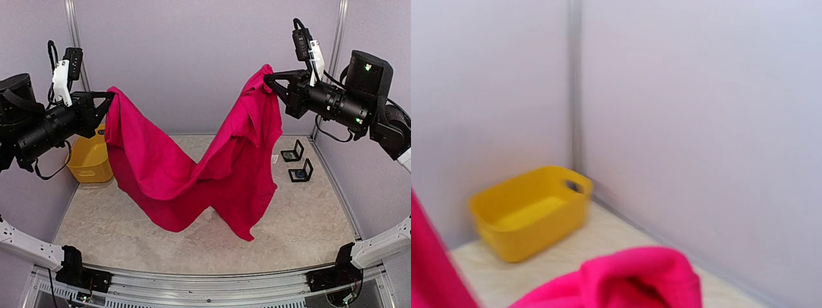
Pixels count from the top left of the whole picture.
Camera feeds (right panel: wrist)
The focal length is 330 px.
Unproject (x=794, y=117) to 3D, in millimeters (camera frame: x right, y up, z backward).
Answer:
(325, 66, -543)

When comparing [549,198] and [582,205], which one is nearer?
[582,205]

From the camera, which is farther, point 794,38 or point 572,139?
point 572,139

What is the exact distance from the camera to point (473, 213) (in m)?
0.773

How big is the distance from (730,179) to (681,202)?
0.523ft

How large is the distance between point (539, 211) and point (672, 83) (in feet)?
1.787

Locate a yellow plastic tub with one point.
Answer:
(530, 211)

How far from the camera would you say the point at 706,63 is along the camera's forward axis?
64.4 cm

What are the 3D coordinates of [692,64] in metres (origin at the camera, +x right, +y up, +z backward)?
(0.167, 0.189, -0.667)

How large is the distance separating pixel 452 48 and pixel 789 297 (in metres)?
0.936

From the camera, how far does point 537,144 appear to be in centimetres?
94.8

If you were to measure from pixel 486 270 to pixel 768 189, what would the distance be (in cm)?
66.8

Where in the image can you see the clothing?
(629,276)

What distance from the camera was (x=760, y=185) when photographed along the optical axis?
2.062 ft

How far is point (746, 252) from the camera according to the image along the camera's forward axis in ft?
2.274

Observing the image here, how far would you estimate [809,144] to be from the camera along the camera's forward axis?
0.534 metres

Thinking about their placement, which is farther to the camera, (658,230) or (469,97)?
(658,230)

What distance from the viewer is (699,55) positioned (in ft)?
2.135

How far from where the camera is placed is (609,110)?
899 millimetres
